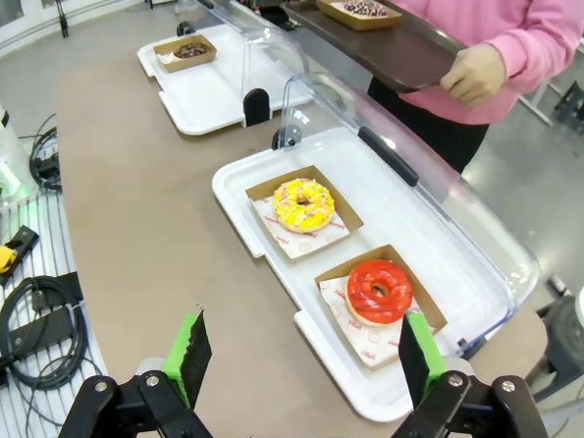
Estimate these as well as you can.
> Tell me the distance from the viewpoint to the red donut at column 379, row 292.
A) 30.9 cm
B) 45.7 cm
B
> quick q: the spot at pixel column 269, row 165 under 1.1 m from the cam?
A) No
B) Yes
B
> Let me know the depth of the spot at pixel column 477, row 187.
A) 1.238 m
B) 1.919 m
B
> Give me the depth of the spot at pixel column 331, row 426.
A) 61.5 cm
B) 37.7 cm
B
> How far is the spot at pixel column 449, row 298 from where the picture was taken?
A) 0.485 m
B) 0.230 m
A
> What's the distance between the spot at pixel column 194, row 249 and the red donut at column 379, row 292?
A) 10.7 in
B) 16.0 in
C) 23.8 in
A
